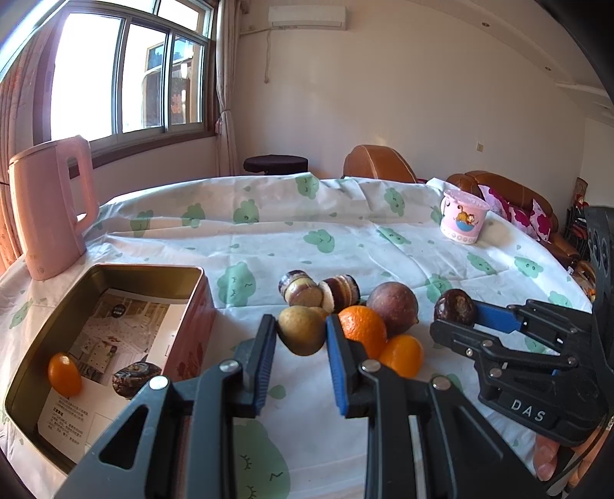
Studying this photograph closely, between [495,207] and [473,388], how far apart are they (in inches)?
91.41

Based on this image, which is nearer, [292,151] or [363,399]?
[363,399]

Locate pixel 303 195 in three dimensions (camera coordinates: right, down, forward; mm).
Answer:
(6, -119, 405)

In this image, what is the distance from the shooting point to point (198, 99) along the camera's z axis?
64.69 inches

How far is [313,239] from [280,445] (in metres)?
0.274

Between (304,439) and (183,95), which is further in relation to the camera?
(183,95)

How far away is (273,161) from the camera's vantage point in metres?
1.960

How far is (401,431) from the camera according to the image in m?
0.047

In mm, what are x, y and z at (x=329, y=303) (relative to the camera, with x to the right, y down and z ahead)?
(25, 36, 205)

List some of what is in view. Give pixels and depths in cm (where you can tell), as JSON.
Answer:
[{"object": "open pink tin", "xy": [200, 303], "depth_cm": 17.1}, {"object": "small orange fruit", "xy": [64, 374]}, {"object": "brown round fruit", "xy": [393, 307], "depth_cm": 17.5}, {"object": "pink kettle", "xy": [50, 207]}, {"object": "small yellow-green fruit", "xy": [301, 330], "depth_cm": 10.8}, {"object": "pink cartoon cup", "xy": [462, 219], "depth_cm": 35.4}]

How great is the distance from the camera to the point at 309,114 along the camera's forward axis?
6.802 feet

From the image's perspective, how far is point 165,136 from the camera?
130.3 centimetres

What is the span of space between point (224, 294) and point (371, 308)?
0.475 ft

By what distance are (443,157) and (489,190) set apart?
0.658 m

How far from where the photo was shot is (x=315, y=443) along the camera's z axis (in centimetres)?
11.6

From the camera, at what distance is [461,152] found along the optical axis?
6.543 feet

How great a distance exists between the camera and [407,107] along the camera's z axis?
1.873 metres

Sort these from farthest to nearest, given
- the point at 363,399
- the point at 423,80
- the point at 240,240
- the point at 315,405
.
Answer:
the point at 423,80
the point at 240,240
the point at 315,405
the point at 363,399
